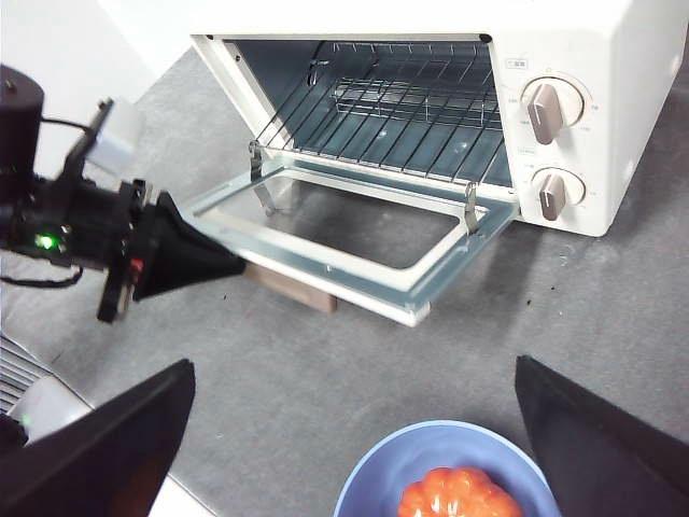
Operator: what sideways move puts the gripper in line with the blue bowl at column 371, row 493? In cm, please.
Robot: 1.1 right
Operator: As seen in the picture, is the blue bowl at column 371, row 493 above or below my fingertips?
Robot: below
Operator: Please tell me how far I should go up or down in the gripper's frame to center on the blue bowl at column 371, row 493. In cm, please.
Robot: 18.1 down
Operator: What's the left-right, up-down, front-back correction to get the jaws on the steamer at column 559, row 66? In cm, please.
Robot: 11.2 right, 7.3 up and 18.2 forward
